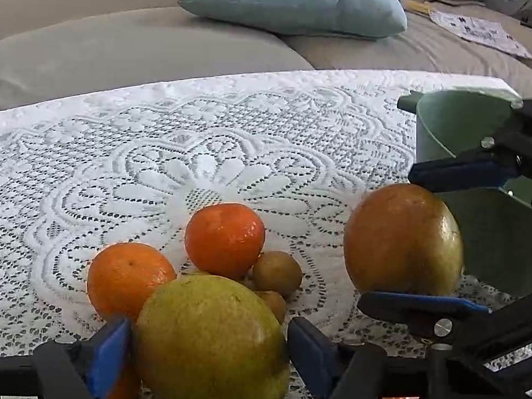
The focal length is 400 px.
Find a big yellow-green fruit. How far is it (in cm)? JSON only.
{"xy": [209, 345], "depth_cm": 13.2}
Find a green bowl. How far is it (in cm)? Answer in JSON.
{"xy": [520, 246], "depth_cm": 17.1}
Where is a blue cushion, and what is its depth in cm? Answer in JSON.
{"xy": [311, 1], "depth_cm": 65.8}
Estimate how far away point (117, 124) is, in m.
0.413
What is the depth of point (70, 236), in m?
0.272
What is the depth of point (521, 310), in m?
0.100
